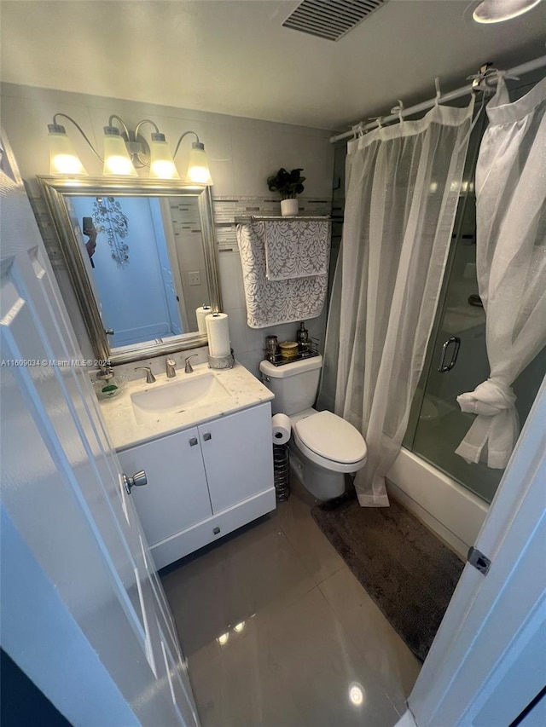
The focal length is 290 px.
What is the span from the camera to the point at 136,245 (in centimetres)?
133

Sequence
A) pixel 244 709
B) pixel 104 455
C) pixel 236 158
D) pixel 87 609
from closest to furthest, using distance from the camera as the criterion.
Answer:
pixel 87 609, pixel 104 455, pixel 244 709, pixel 236 158

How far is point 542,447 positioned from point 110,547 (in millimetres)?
727

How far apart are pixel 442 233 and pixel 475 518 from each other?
4.34 ft

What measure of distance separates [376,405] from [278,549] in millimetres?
938

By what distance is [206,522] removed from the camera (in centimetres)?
141

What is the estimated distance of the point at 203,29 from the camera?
790mm

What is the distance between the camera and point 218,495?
4.61ft

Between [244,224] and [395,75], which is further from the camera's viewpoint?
[244,224]

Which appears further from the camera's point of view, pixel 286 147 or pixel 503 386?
pixel 286 147

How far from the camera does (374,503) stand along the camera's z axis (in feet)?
5.69

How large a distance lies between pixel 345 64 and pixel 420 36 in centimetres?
23

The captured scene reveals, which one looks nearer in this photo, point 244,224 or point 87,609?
point 87,609

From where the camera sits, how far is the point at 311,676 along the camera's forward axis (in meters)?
1.10

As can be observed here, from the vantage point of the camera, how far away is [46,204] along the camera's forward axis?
1.14 metres

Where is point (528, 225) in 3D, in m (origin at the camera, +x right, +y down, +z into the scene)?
(0.83, -0.45, 0.93)

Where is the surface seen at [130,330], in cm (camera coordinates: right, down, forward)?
(-71, -17, 143)

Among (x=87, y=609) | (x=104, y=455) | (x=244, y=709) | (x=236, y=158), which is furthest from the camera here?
(x=236, y=158)

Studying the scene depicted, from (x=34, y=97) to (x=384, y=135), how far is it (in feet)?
4.56

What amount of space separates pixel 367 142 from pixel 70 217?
1381mm

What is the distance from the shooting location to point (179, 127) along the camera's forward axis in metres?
1.29

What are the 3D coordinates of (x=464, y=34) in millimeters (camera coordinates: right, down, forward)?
(579, -996, 866)

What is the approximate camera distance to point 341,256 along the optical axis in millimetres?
1671
